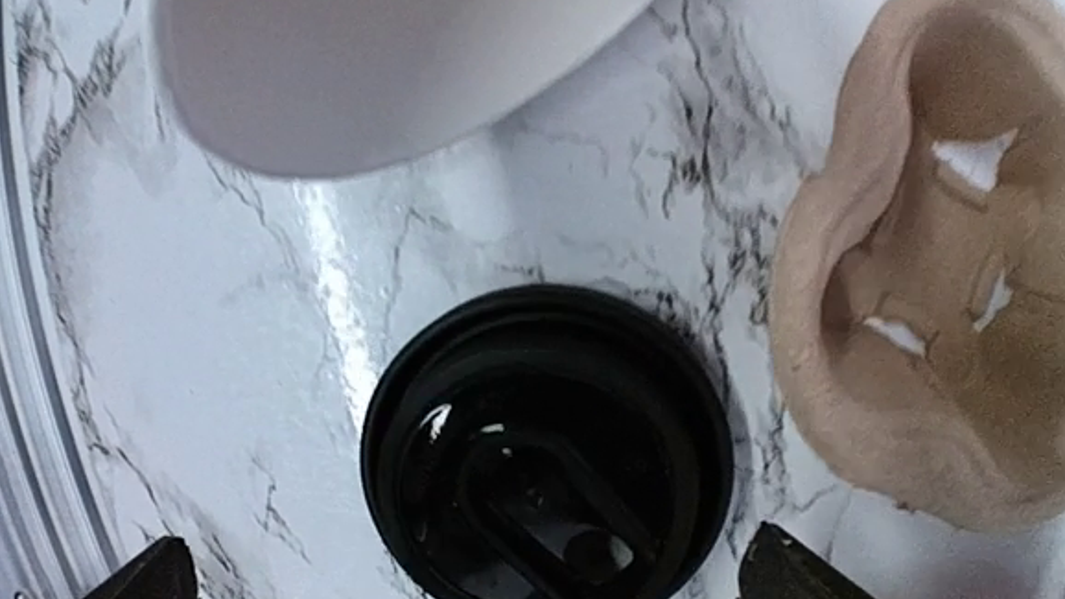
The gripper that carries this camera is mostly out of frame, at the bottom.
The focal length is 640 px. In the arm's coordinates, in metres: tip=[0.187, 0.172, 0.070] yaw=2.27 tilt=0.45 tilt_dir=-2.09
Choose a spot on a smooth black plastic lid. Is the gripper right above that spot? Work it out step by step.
Smooth black plastic lid: at (546, 452)
Going straight down, the gripper lands at: (499, 487)
Offset right in the image: about 0.010 m
Offset up in the image: about 0.010 m
Image right, in the arm's axes = (cos(yaw), sin(yaw)) = (cos(2.27), sin(2.27)) = (-0.644, 0.765)
Image up, in the arm's axes = (-sin(yaw), cos(yaw)) = (-0.765, -0.644)
Move = offset right * image right + offset up * image up = 0.010 * (-0.644, 0.765) + 0.010 * (-0.765, -0.644) = (-0.014, 0.001) m
Goal = tip + move = (0.187, 0.172) + (-0.014, 0.001) = (0.173, 0.173) m
Length of the move = sqrt((-0.014)^2 + 0.001^2) = 0.014 m
Lined up (within 0.02 m)? 0.014 < 0.02, so yes
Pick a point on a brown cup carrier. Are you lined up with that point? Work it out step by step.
Brown cup carrier: at (918, 310)
Going straight down, the gripper lands at: (499, 487)
Offset right in the image: about 0.104 m
Offset up in the image: about 0.038 m
Image right, in the arm's axes = (cos(yaw), sin(yaw)) = (cos(2.27), sin(2.27)) = (-0.644, 0.765)
Image up, in the arm's axes = (-sin(yaw), cos(yaw)) = (-0.765, -0.644)
Move = offset right * image right + offset up * image up = 0.104 * (-0.644, 0.765) + 0.038 * (-0.765, -0.644) = (-0.096, 0.055) m
Goal = tip + move = (0.187, 0.172) + (-0.096, 0.055) = (0.091, 0.227) m
Length of the move = sqrt((-0.096)^2 + 0.055^2) = 0.111 m
Lined up (within 0.02 m)? 0.111 >= 0.02, so no
